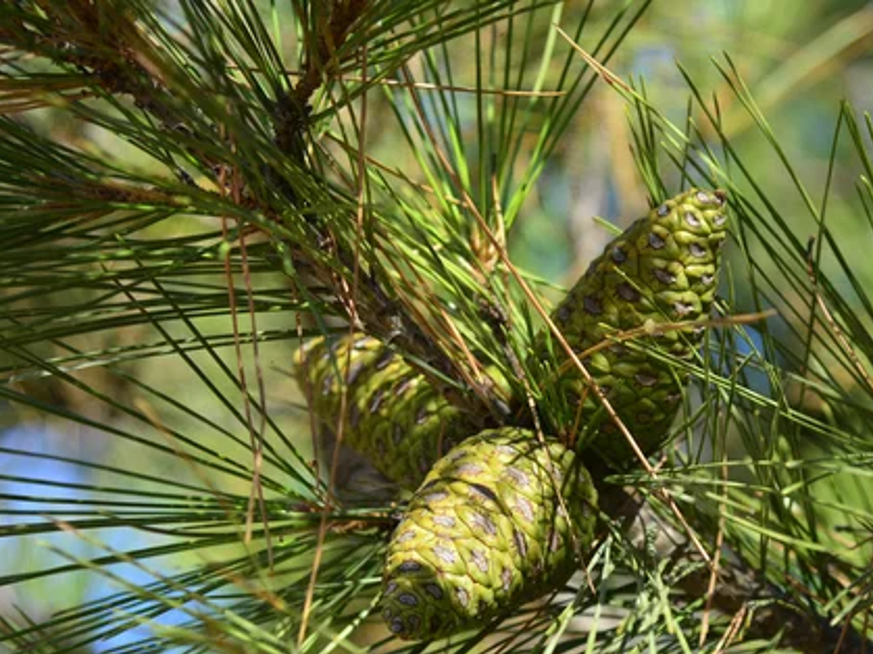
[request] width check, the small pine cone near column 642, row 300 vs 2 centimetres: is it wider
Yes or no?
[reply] Yes
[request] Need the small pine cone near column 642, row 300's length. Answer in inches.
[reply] 3 inches
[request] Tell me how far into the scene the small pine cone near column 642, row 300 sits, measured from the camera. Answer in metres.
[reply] 0.57 metres
